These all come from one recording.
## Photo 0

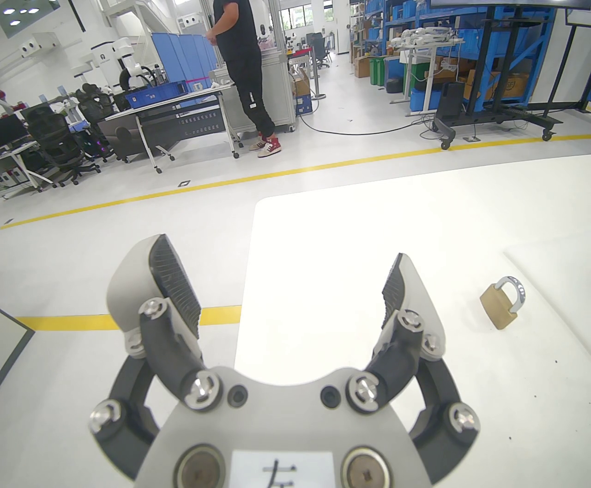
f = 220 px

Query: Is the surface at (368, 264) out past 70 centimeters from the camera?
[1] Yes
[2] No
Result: [2]
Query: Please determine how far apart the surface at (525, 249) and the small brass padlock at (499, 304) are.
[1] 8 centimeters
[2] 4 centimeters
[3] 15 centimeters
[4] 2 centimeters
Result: [3]
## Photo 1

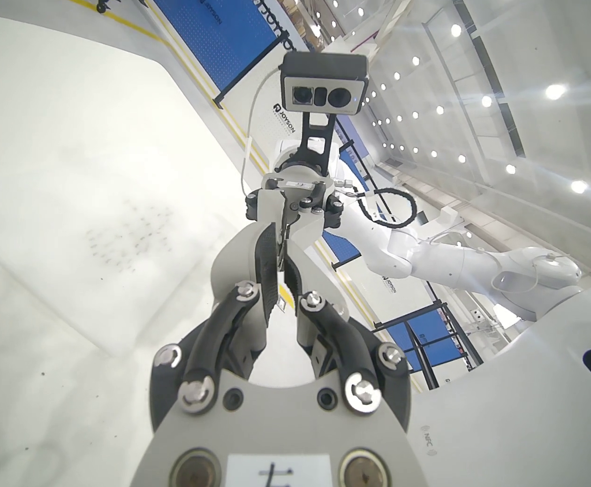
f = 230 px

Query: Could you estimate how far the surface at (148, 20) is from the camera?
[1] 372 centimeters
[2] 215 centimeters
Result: [2]
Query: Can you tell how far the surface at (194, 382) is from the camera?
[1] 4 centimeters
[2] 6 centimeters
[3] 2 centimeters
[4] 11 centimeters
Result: [2]
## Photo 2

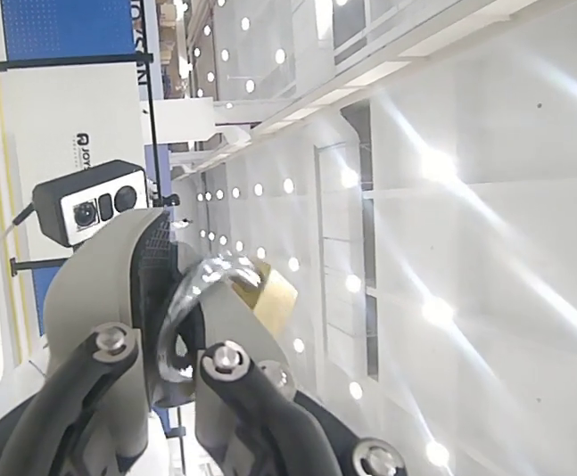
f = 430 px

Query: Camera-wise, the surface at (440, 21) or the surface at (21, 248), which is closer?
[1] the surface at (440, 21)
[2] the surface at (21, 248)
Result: [2]
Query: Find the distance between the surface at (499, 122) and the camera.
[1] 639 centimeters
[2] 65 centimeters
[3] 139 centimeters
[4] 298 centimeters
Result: [1]
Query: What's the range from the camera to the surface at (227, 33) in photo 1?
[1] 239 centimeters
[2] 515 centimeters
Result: [1]
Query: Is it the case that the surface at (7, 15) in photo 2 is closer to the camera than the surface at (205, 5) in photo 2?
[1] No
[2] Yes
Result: [2]
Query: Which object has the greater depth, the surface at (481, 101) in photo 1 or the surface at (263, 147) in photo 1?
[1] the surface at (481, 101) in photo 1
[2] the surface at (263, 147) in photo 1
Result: [1]
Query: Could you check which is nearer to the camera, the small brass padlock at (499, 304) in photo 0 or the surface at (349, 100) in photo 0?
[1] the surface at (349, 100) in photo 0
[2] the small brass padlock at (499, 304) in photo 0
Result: [2]
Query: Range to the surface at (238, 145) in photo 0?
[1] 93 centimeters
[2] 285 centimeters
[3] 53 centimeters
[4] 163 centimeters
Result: [2]
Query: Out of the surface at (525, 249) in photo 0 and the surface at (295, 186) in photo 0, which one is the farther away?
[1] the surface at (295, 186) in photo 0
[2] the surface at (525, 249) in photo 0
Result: [1]
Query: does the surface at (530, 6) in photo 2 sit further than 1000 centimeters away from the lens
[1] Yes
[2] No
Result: [2]
